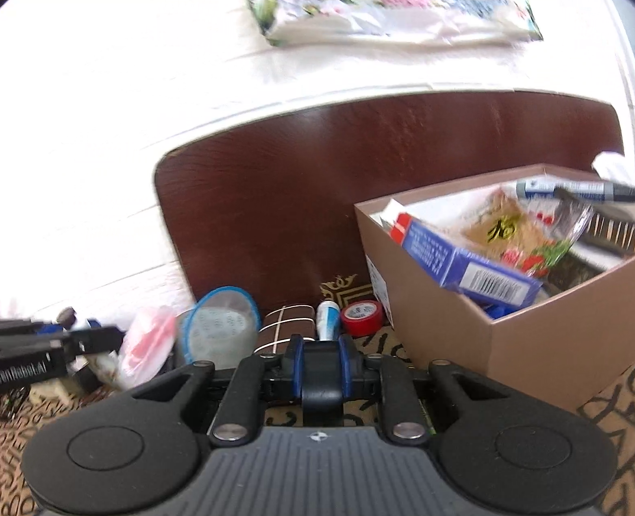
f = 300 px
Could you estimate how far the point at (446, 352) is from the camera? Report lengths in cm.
about 15.3 cm
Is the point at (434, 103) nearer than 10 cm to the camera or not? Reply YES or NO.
NO
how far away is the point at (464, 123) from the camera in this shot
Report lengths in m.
about 0.334 m
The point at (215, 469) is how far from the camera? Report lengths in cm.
about 4.3 cm
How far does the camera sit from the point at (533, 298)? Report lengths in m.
about 0.125 m
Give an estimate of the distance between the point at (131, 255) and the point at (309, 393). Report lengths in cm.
about 34.9 cm
